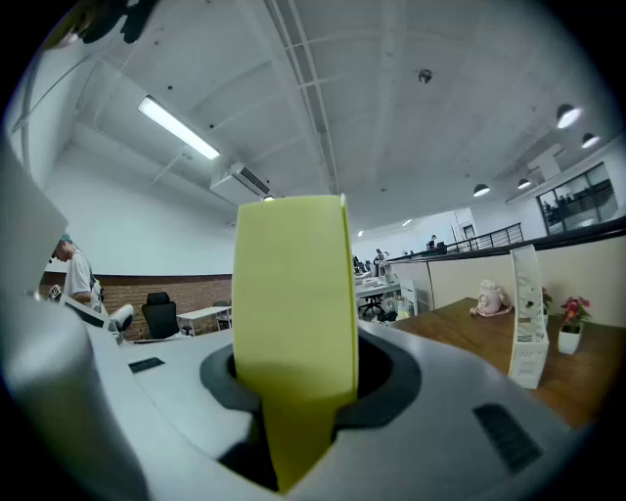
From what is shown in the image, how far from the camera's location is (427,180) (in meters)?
4.048

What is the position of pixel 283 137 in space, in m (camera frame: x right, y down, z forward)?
(-0.547, -1.952, 2.264)

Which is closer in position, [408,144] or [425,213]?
[408,144]

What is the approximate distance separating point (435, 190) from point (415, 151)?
1.927 meters

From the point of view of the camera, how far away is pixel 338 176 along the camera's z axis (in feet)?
12.842

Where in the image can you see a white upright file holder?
(528, 314)

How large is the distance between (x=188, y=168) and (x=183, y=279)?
6.878 ft

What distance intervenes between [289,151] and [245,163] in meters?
0.921

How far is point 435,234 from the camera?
4889 mm

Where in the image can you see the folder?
(292, 303)

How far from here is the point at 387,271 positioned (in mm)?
2627

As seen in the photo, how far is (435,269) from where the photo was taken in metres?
1.079

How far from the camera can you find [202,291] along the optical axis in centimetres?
265.0

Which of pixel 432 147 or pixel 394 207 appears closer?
pixel 432 147

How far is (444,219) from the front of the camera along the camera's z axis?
472.3 centimetres

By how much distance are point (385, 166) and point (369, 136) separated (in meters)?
1.409

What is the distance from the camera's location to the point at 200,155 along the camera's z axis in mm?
1900

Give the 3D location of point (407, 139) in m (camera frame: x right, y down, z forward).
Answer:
(2.160, -2.475, 2.625)

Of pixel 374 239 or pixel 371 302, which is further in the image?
pixel 374 239
